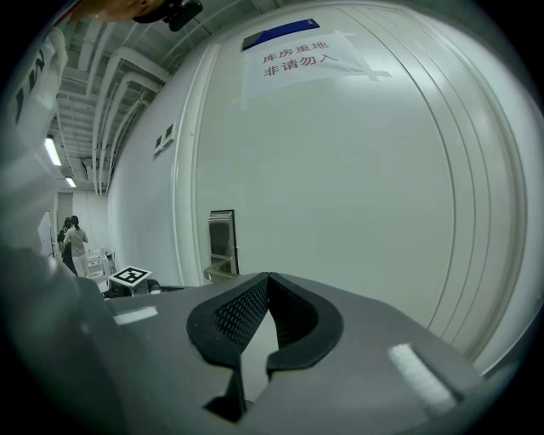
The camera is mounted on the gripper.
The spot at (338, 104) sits 0.172 metres from the camera.
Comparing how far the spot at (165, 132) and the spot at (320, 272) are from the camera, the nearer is the spot at (320, 272).
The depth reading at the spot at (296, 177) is 0.209 metres.
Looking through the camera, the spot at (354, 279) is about 0.176 metres away.
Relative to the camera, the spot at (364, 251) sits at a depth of 0.170 metres.
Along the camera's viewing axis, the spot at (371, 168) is 0.163 metres out.
